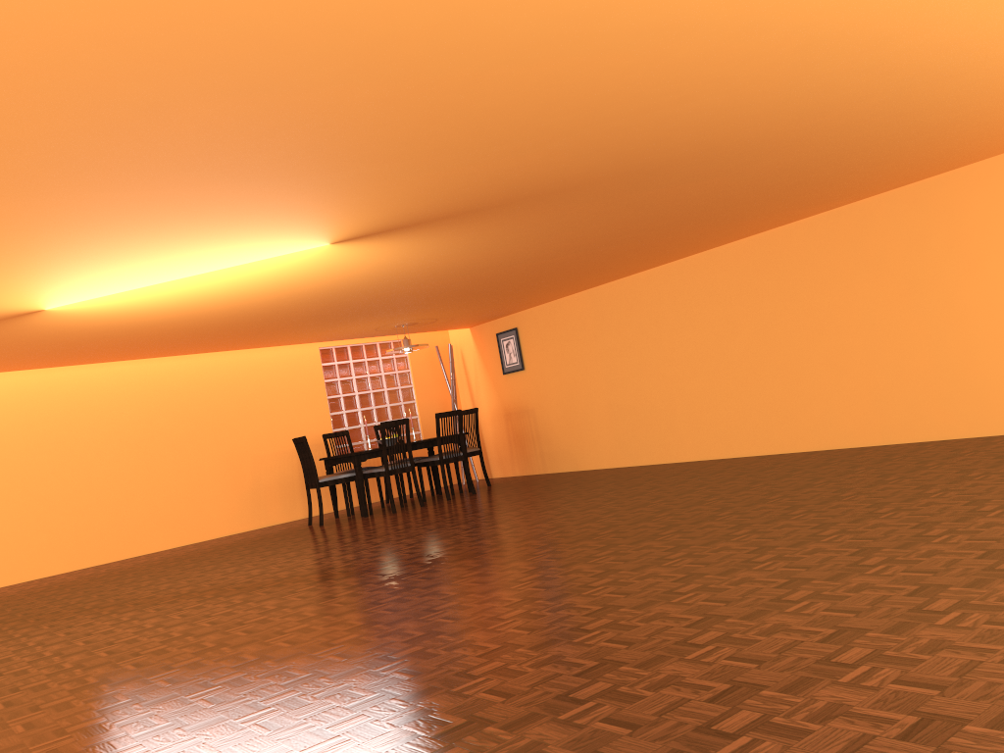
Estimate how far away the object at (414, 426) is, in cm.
844.5
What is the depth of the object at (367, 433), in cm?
804.7
